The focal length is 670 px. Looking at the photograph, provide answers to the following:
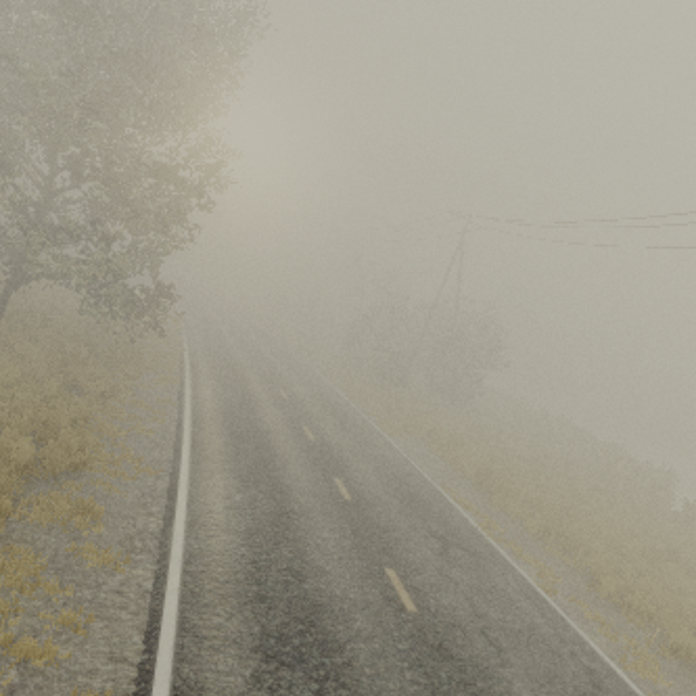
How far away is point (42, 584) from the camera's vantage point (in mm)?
9030

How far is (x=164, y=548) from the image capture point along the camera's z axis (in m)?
10.8

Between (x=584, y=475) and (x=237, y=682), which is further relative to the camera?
(x=584, y=475)

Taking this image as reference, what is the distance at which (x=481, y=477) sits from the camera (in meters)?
22.0

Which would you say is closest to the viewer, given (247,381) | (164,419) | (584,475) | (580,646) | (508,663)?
(508,663)

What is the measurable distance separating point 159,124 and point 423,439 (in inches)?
596

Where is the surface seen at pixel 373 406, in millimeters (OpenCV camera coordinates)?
(1395, 2843, 32450)

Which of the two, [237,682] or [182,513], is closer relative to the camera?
[237,682]

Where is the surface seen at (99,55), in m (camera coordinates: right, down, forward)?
(-6.39, -7.68, 18.27)

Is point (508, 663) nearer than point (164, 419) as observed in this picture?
Yes

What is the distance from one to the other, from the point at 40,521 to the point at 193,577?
2.65 metres

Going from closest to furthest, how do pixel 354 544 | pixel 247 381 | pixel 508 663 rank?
pixel 508 663
pixel 354 544
pixel 247 381

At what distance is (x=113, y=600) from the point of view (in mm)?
9142

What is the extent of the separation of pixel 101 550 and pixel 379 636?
4257 mm

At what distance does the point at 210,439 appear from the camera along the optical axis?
17311mm

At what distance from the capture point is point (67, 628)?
833cm

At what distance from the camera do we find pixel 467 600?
458 inches

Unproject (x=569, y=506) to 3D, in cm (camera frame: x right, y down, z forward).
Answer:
(762, 543, 2215)

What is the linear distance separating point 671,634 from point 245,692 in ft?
29.8

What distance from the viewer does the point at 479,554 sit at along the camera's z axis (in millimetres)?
14456

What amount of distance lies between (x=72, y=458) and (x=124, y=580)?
374 centimetres
